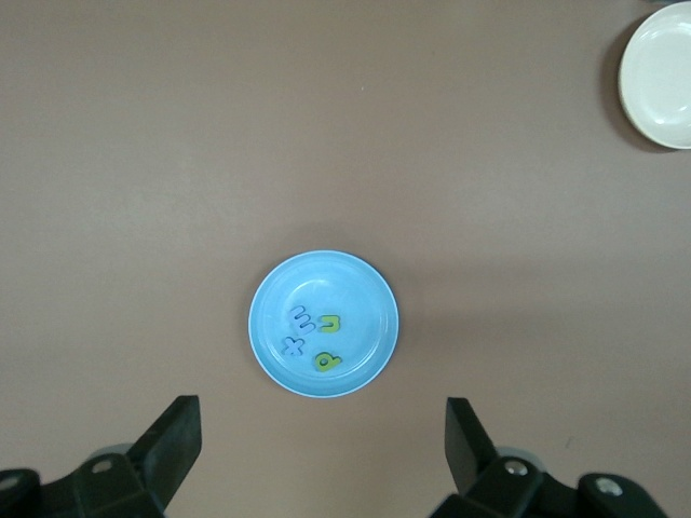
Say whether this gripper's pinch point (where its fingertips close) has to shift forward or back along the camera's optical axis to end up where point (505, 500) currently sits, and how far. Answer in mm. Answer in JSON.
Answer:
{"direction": "back", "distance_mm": 72}

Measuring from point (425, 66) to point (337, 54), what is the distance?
0.123 meters

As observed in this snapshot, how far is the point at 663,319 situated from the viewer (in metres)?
0.628

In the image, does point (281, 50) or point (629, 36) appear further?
point (629, 36)

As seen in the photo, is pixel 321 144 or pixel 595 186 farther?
pixel 595 186

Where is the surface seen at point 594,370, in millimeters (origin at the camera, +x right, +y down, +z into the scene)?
(368, 161, 623)

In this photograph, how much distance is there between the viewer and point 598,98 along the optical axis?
0.600 metres

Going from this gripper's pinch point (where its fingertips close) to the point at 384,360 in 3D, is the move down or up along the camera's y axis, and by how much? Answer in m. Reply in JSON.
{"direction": "down", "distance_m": 0.069}

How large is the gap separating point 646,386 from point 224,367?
63.0cm

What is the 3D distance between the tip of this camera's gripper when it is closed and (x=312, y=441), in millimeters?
470

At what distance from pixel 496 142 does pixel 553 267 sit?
198mm

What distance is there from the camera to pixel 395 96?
22.56 inches

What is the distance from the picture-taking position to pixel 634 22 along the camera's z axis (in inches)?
23.54

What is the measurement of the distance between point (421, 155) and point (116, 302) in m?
0.460

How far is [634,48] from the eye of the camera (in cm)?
58.7

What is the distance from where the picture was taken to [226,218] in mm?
562

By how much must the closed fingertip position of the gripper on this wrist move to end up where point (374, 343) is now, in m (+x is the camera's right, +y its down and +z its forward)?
(0.045, 0.049, 0.419)

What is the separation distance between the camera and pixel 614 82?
1.971 feet

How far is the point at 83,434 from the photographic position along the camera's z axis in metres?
0.563

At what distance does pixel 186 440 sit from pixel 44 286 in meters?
0.536

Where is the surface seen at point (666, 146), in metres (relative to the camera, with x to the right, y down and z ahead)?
(0.452, -0.167, 0.591)

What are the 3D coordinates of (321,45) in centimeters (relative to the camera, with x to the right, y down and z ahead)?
(-3.7, -29.3, 56.0)

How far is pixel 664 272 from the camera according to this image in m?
0.624

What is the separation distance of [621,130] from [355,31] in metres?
0.409
